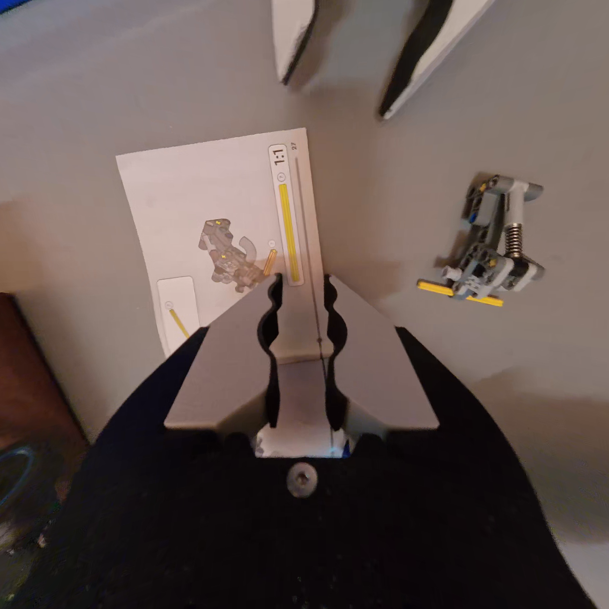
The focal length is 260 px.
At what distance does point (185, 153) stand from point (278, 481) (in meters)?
0.16

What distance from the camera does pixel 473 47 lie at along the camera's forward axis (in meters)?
0.14

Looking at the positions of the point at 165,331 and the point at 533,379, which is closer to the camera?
the point at 165,331

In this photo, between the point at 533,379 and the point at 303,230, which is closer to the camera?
the point at 303,230

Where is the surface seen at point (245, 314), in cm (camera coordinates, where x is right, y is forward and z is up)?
(-2.4, 10.2, -0.4)

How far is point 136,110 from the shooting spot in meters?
0.14

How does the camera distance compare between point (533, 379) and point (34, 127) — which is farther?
point (533, 379)

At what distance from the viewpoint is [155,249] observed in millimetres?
146

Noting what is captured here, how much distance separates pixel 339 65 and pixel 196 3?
3.01 inches

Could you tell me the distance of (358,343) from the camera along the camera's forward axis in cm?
8.8

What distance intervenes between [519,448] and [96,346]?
300 millimetres

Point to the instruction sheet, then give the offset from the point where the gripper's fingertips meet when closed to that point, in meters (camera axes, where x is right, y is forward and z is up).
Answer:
(214, 198), offset (-0.051, -0.009, 0.046)

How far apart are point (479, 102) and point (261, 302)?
6.43 inches

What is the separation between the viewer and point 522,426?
0.604 ft

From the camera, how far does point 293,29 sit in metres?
0.09

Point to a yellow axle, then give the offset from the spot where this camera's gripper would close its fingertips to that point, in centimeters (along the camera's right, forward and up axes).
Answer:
(438,289), offset (8.1, 0.3, -0.5)

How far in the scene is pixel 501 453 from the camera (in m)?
0.06

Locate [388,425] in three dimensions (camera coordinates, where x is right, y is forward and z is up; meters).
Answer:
(0.021, 0.064, -0.030)

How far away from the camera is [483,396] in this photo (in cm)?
17.8

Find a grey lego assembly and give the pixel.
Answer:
(491,243)
